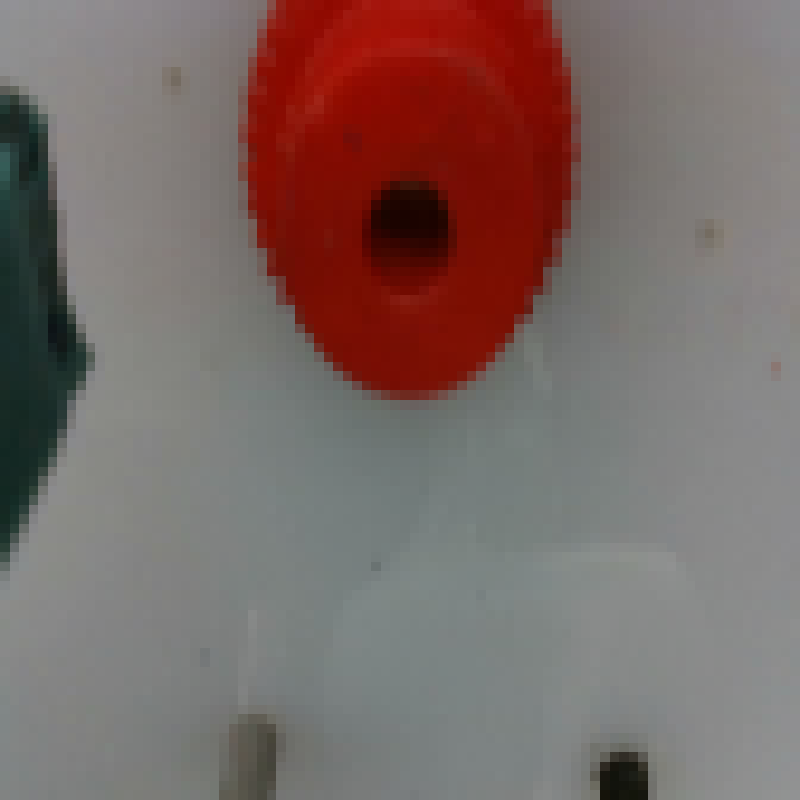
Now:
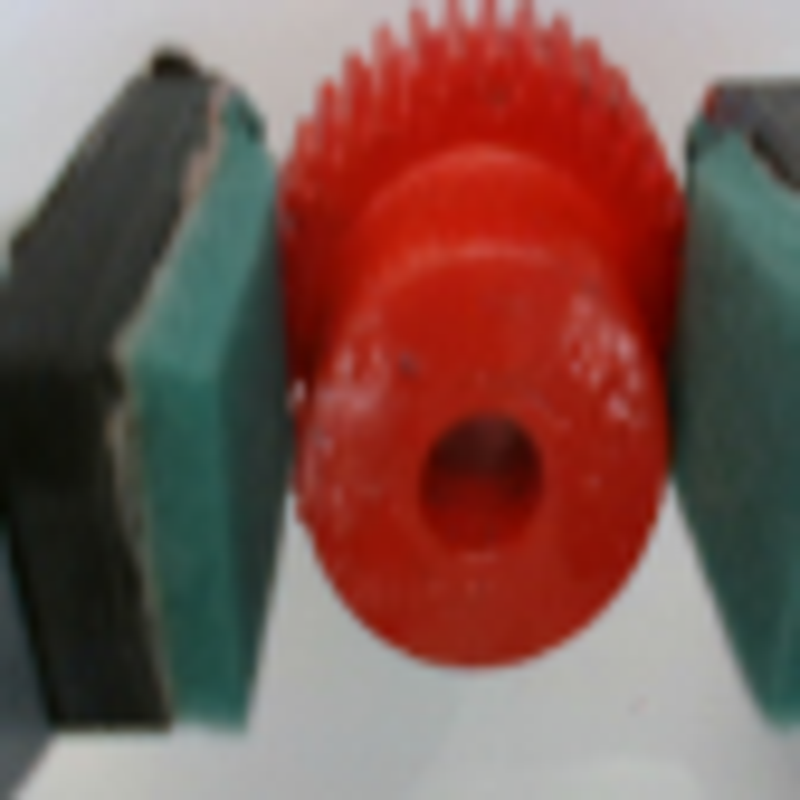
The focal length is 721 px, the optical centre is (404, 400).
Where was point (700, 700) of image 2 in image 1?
out of view
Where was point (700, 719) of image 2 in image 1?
out of view
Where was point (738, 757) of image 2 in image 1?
out of view
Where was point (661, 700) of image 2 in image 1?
out of view
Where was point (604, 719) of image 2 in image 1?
out of view
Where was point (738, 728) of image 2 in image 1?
out of view
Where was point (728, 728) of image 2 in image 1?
out of view
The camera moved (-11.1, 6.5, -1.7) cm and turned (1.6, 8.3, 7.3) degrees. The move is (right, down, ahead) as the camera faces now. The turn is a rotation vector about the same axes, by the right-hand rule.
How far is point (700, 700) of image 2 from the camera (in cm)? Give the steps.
Same point in image 1: out of view, so can't triangulate
Depth ≈ 35.0 cm
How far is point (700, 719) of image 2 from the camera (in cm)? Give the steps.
Same point in image 1: out of view, so can't triangulate
Depth ≈ 35.4 cm
